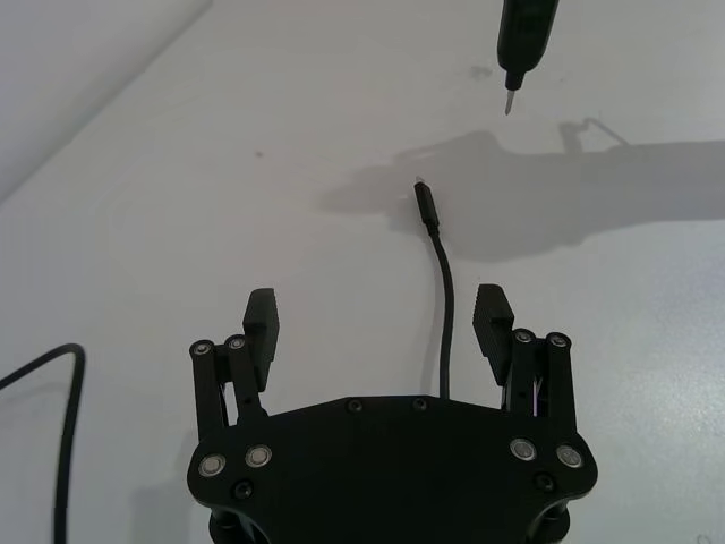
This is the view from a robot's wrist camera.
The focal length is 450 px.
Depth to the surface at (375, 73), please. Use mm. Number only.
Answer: 393
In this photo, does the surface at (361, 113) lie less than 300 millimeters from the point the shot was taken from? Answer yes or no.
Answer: No
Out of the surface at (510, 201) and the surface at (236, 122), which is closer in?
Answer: surface at (510, 201)
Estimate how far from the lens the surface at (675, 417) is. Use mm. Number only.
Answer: 212
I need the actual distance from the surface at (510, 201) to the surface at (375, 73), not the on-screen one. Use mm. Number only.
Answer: 186
